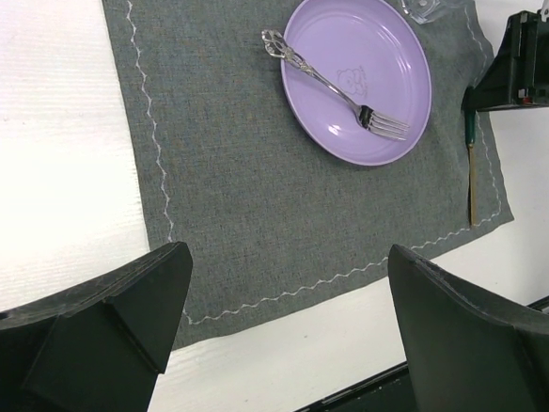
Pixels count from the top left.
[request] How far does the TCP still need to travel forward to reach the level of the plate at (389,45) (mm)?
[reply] In the gripper's forward direction, the gap from the tips to the plate at (389,45) measures 357 mm.
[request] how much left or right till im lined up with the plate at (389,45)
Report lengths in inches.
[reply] Measured left/right from the fingertips, the plate at (389,45) sits 4.4 in right.
